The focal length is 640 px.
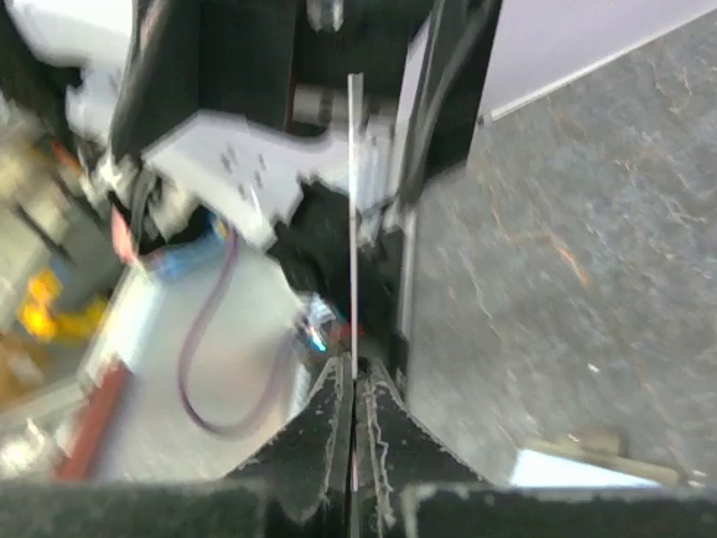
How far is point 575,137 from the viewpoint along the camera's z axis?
2.081 ft

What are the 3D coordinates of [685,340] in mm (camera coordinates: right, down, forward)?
(224, 49, 429)

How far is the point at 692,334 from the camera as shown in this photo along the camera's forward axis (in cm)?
42.7

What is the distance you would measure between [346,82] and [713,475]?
308mm

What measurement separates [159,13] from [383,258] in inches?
18.66

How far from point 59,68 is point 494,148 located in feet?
1.436

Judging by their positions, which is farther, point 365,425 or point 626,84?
point 626,84

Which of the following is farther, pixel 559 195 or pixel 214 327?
pixel 214 327

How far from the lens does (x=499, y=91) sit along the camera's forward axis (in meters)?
0.796

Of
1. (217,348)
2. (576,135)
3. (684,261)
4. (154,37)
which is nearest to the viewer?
(154,37)

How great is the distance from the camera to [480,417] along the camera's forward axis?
1.606 feet

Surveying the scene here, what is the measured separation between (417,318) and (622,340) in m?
0.200

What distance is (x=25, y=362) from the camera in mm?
2891

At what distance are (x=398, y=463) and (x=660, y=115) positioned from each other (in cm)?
59.4

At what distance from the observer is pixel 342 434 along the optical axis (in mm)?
93

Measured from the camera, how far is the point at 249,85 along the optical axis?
0.860ft

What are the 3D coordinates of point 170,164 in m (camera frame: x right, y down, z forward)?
(-0.155, -0.085, 0.527)

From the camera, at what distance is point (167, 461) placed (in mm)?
693

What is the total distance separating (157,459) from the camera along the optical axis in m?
0.709

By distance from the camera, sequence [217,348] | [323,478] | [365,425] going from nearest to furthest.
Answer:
1. [323,478]
2. [365,425]
3. [217,348]

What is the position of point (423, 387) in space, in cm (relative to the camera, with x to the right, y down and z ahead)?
(5.6, 10.3, 54.3)

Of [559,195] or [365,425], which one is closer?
[365,425]

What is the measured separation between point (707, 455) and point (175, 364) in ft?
2.070
